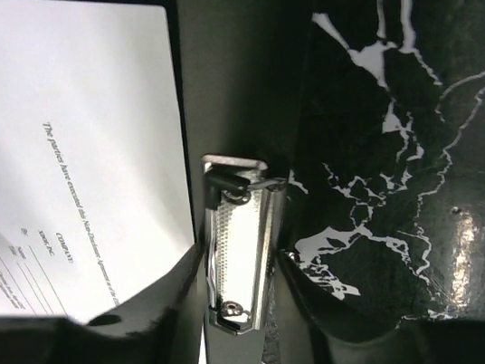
I want to know how far the metal clip is from the camera. Answer in millimetres. Reply in plain English.
Approximately 122 millimeters.
will need to grip the metal clip, how wide is it
Answer in millimetres. Reply in plain English.
Close to 27 millimeters.
Can you tell how far the page at pixel (71, 216) is from the camera in millimetres? Reply in plain English.
Close to 152 millimeters.
What is the true 3D distance from the metal clip at pixel (244, 200) to the page at pixel (71, 216) in millimetres? Reply in plain English.
Close to 80 millimeters.
